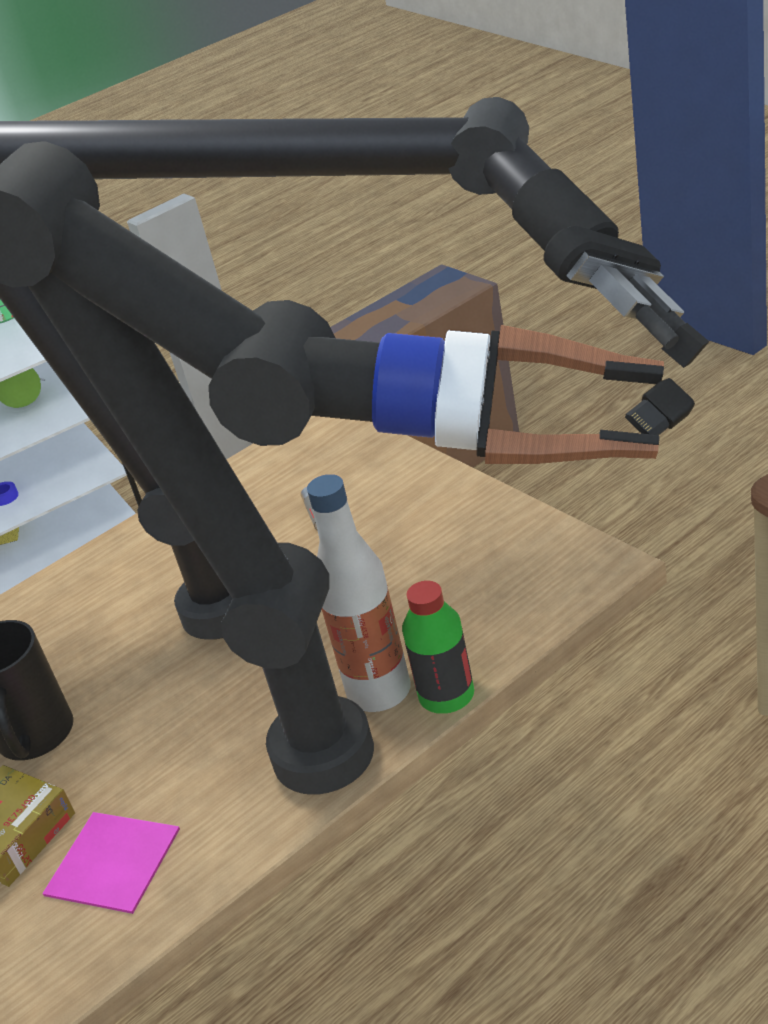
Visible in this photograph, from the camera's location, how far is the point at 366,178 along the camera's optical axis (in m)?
4.34

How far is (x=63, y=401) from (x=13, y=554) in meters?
0.33

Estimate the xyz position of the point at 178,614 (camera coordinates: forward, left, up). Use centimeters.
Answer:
(127.5, 20.4, -10.2)

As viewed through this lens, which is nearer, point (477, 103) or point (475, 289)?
point (477, 103)

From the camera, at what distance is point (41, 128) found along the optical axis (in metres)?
1.04

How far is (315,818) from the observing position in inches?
41.93

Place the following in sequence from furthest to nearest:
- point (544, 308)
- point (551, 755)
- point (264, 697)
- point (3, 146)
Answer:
point (544, 308), point (551, 755), point (264, 697), point (3, 146)

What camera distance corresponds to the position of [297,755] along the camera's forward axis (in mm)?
1077

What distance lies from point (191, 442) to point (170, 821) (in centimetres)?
36.3

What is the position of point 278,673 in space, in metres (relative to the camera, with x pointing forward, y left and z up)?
(1.025, 0.084, -0.129)

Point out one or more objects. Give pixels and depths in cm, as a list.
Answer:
- mug (29, 696): 115.0 cm

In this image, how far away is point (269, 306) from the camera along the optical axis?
858 mm

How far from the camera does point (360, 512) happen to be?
54.99 inches

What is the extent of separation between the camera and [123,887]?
1.04 m

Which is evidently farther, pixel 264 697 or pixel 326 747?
pixel 264 697

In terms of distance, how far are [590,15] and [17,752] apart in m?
4.31

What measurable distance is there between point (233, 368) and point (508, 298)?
2.74m

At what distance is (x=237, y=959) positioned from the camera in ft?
6.41
